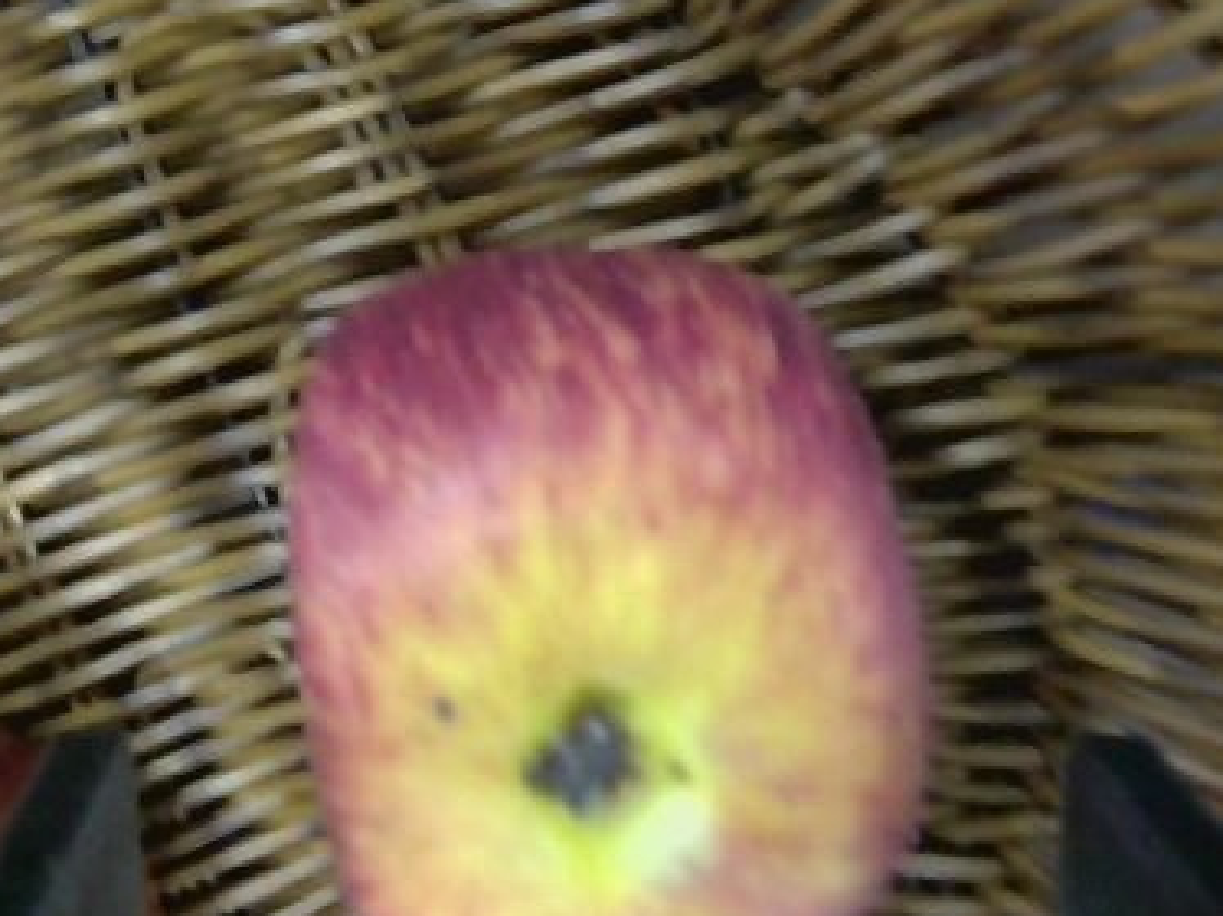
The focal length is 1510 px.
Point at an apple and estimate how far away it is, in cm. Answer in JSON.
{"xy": [609, 639], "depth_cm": 12.4}
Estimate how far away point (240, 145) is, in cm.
18.0
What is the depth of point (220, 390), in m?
0.18
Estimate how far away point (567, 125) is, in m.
0.18
